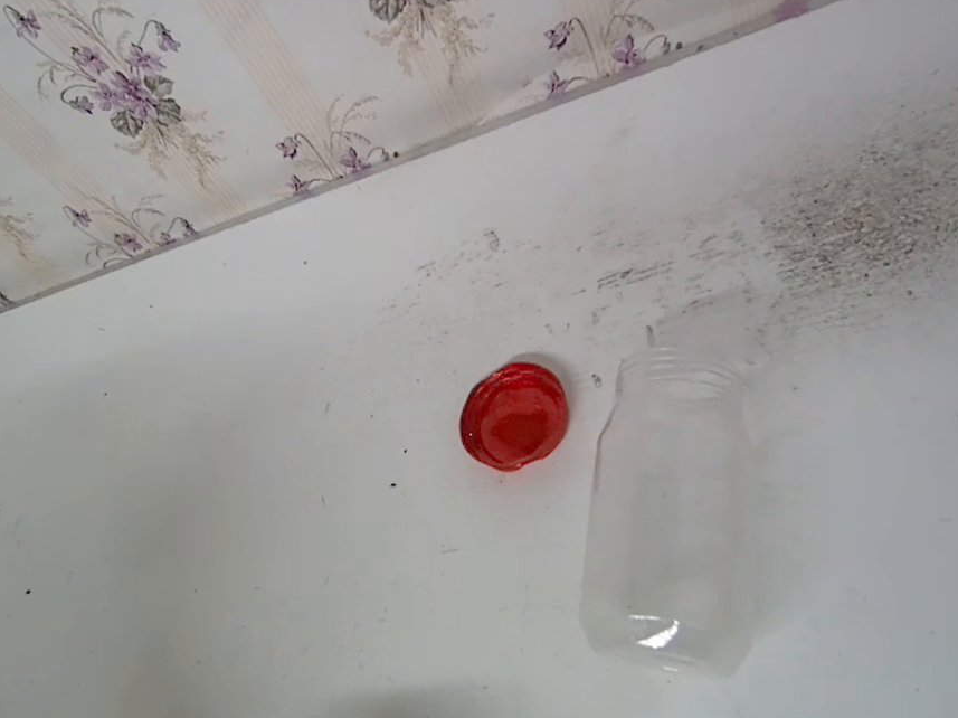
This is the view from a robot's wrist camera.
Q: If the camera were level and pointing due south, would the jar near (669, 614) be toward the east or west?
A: west
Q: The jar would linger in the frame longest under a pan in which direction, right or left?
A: right
